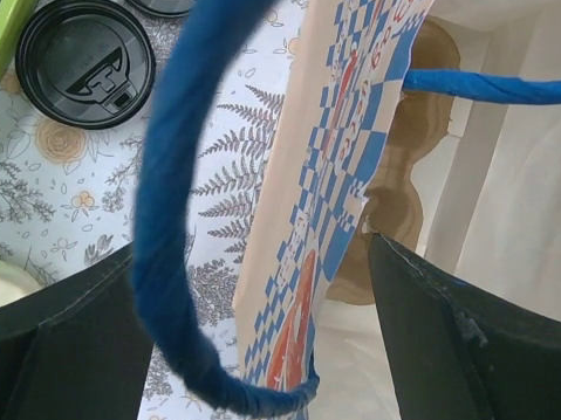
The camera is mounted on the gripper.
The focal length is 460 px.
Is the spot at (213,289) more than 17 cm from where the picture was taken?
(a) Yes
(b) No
a
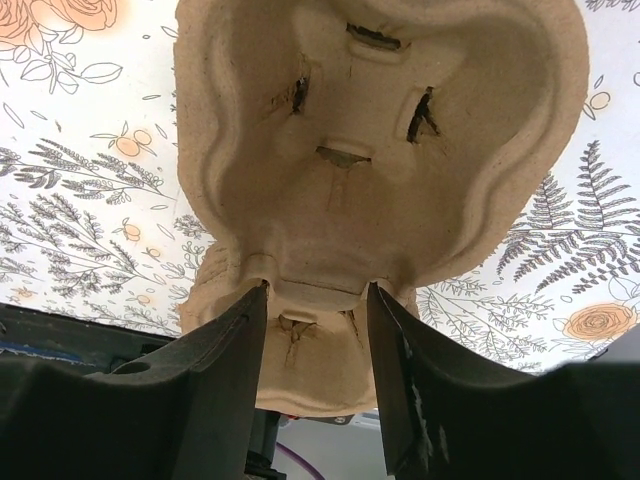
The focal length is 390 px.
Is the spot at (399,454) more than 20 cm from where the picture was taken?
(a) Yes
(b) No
b
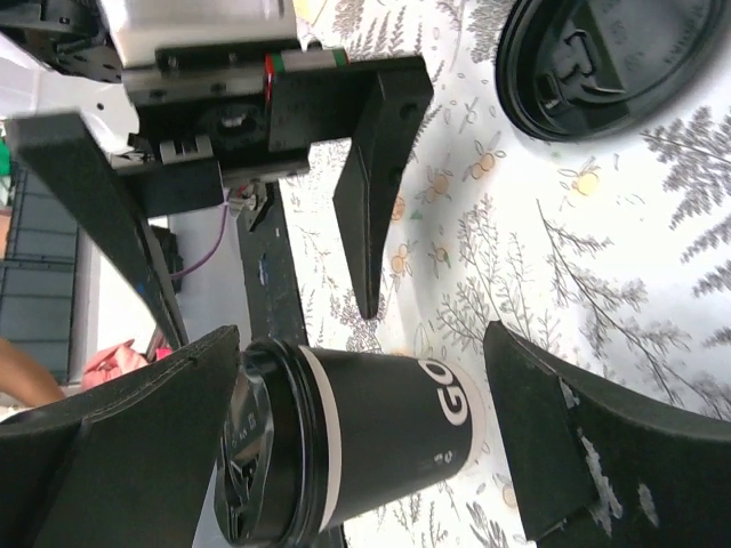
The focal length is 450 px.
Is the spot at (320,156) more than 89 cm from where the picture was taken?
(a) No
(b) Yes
a
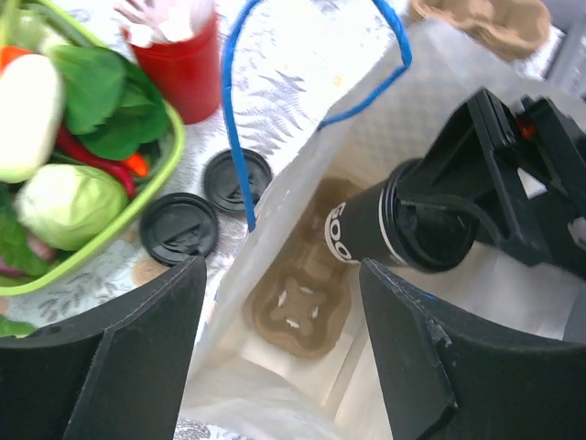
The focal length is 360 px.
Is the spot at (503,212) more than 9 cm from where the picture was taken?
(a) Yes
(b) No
a
